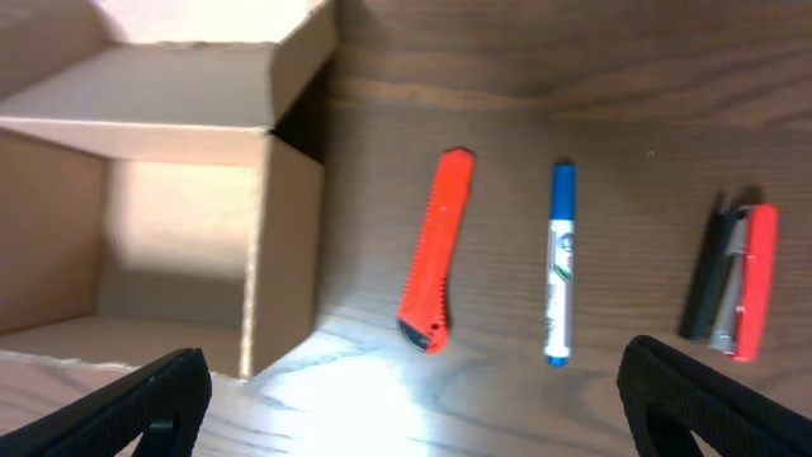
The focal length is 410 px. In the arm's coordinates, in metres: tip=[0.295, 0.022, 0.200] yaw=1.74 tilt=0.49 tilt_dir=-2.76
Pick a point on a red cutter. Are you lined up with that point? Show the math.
Red cutter: at (424, 312)
Going straight down, the gripper lands at: (433, 289)
Offset right in the picture: about -0.006 m
Offset up in the picture: about -0.017 m
Picture right, in the arm's axes = (cos(yaw), sin(yaw)) = (cos(1.74), sin(1.74)) = (-0.168, 0.986)
Picture up, in the arm's axes = (-sin(yaw), cos(yaw)) = (-0.986, -0.168)
Move = offset right * picture right + offset up * picture up = -0.006 * (-0.168, 0.986) + (-0.017) * (-0.986, -0.168) = (0.018, -0.003) m
New position = tip + move = (0.295, 0.022) + (0.018, -0.003) = (0.313, 0.019) m
Length of the move = sqrt(0.018^2 + (-0.003)^2) = 0.018 m
Lined up (within 0.02 m)? 0.018 < 0.02, so yes
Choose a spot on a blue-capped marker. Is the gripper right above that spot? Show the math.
Blue-capped marker: at (562, 208)
Going straight down, the gripper lands at: (433, 289)
Offset right in the picture: about 0.089 m
Offset up in the picture: about 0.057 m
Picture right, in the arm's axes = (cos(yaw), sin(yaw)) = (cos(1.74), sin(1.74)) = (-0.168, 0.986)
Picture up, in the arm's axes = (-sin(yaw), cos(yaw)) = (-0.986, -0.168)
Move = offset right * picture right + offset up * picture up = 0.089 * (-0.168, 0.986) + 0.057 * (-0.986, -0.168) = (-0.071, 0.078) m
New position = tip + move = (0.295, 0.022) + (-0.071, 0.078) = (0.224, 0.100) m
Length of the move = sqrt((-0.071)^2 + 0.078^2) = 0.105 m
Lined up (within 0.02 m)? 0.105 >= 0.02, so no
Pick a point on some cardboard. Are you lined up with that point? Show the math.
Cardboard: at (161, 198)
Going straight down, the gripper lands at: (433, 289)
Offset right in the picture: about -0.222 m
Offset up in the picture: about 0.066 m
Picture right, in the arm's axes = (cos(yaw), sin(yaw)) = (cos(1.74), sin(1.74)) = (-0.168, 0.986)
Picture up, in the arm's axes = (-sin(yaw), cos(yaw)) = (-0.986, -0.168)
Move = offset right * picture right + offset up * picture up = -0.222 * (-0.168, 0.986) + 0.066 * (-0.986, -0.168) = (-0.028, -0.230) m
New position = tip + move = (0.295, 0.022) + (-0.028, -0.230) = (0.267, -0.208) m
Length of the move = sqrt((-0.028)^2 + (-0.230)^2) = 0.232 m
Lined up (within 0.02 m)? 0.232 >= 0.02, so no
